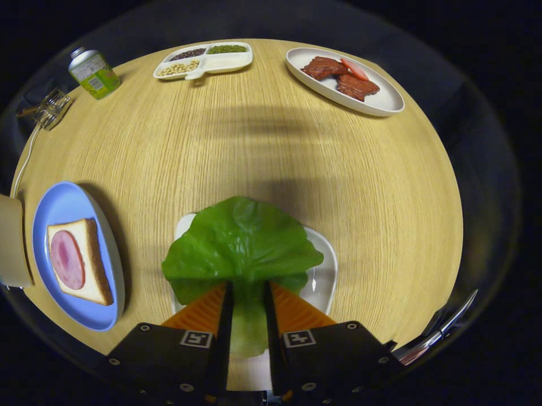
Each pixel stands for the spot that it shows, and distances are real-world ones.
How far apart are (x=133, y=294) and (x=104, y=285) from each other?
3.7 cm

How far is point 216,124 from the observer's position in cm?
17.9

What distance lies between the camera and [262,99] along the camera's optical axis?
0.625 feet

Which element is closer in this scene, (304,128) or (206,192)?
(206,192)

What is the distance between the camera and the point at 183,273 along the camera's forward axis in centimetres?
12.5

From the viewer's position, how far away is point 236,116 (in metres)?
0.182

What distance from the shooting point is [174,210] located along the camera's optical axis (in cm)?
15.8

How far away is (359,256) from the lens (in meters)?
0.166

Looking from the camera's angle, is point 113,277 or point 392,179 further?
point 392,179

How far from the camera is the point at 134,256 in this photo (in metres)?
0.142

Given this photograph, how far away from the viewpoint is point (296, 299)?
0.107 m

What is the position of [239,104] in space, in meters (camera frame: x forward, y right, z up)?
(0.187, -0.033, 0.133)

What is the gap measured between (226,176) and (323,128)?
0.124m

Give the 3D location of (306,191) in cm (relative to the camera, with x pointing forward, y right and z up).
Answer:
(17.3, 3.3, 1.3)

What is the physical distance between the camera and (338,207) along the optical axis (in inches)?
6.80

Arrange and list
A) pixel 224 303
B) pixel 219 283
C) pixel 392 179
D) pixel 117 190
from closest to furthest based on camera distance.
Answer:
1. pixel 224 303
2. pixel 219 283
3. pixel 117 190
4. pixel 392 179

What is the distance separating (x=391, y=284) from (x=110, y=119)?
0.461 metres

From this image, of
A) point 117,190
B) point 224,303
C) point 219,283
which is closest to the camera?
point 224,303

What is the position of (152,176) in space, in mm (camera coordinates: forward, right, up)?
(161, -121, 33)

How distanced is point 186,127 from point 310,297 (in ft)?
0.787

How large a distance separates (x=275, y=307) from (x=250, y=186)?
117 millimetres

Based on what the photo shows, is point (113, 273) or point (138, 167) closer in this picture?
point (113, 273)

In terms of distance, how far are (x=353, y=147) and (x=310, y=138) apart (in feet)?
0.169
